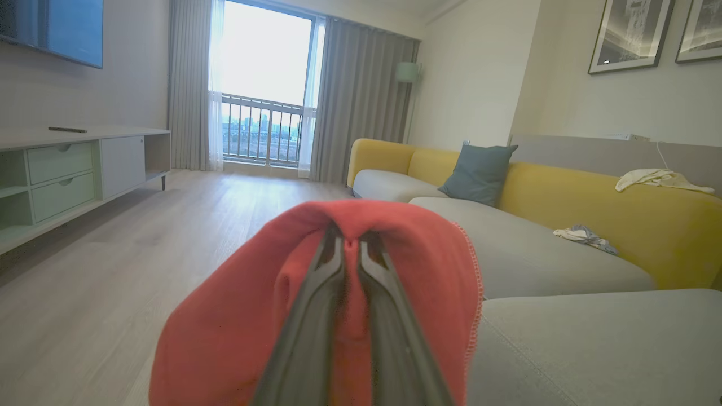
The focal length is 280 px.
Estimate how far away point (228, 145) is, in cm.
333.5
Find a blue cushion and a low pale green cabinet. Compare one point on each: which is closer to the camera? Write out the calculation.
Blue cushion: pixel (476, 172), depth ≈ 186.7 cm
Low pale green cabinet: pixel (67, 170), depth ≈ 110.6 cm
Depths: 110.6 < 186.7
Closer to the camera: low pale green cabinet
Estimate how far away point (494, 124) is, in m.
2.346
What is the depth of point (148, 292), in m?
1.001
